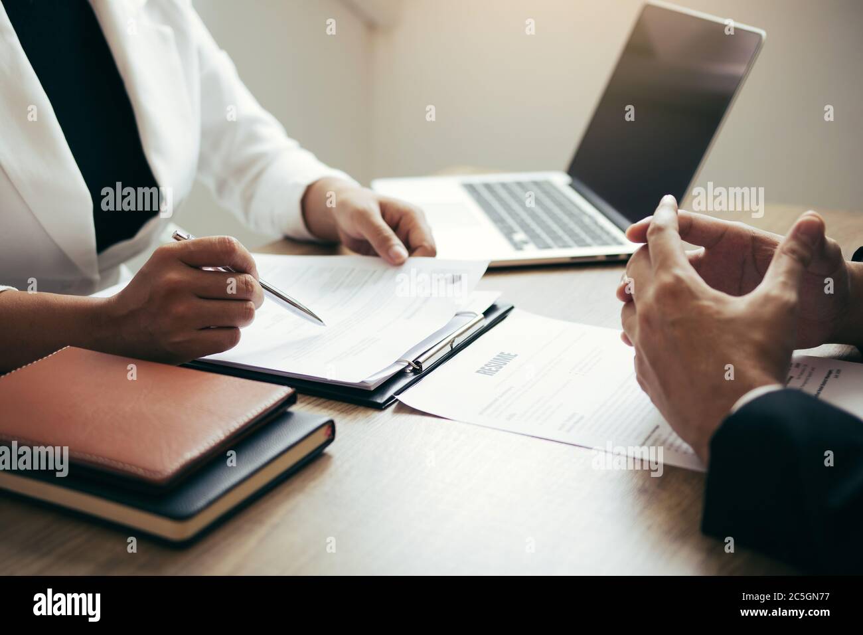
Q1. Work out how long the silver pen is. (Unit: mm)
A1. 145 mm

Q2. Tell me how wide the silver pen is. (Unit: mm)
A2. 8 mm

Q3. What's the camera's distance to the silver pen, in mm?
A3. 892 mm

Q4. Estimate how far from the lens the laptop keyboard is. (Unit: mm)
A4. 1256 mm

